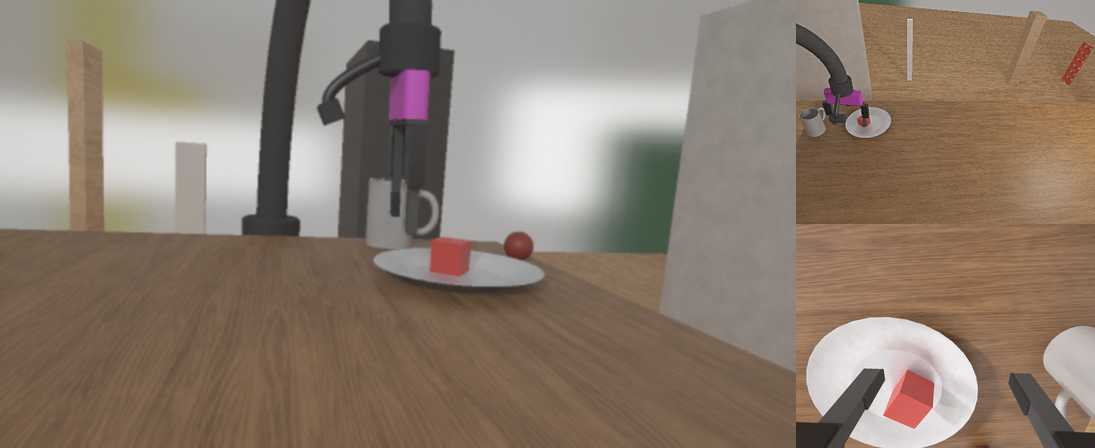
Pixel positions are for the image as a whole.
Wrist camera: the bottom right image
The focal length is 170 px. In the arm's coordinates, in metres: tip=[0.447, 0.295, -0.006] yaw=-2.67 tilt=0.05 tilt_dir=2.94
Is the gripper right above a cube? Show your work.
Cube: pixel (910, 399)
Spot straight below the gripper: (945, 352)
Gap right in the picture ≈ -0.032 m
Gap up in the picture ≈ -0.037 m
Picture right, in the arm's axes = (cos(yaw), sin(yaw)) = (cos(-2.67), sin(-2.67)) = (-0.891, -0.454)
Picture up, in the arm's axes = (-sin(yaw), cos(yaw)) = (0.454, -0.891)
Move = gap right × picture right + gap up × picture up = -0.032 × (-0.891, -0.454) + (-0.037) × (0.454, -0.891) = (0.012, 0.047) m
New position = tip + move = (0.447, 0.295) + (0.012, 0.047) = (0.459, 0.342) m
Distance to move = √(0.012² + 0.047²) = 0.049 m
Lined up (within 0.02 m)? 0.049 ≥ 0.02, so no
